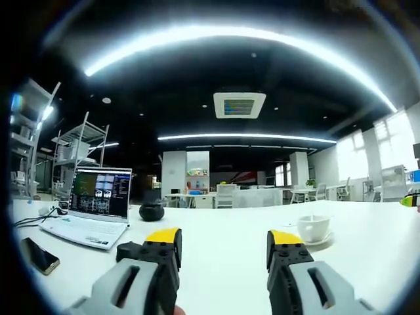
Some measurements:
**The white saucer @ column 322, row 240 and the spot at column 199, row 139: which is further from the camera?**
spot at column 199, row 139

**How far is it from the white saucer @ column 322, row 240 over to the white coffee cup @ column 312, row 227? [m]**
0.08

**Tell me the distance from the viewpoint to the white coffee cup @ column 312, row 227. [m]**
0.27

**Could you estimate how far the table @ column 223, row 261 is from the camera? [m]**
0.26

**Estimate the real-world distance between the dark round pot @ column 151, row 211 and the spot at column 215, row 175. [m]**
4.84

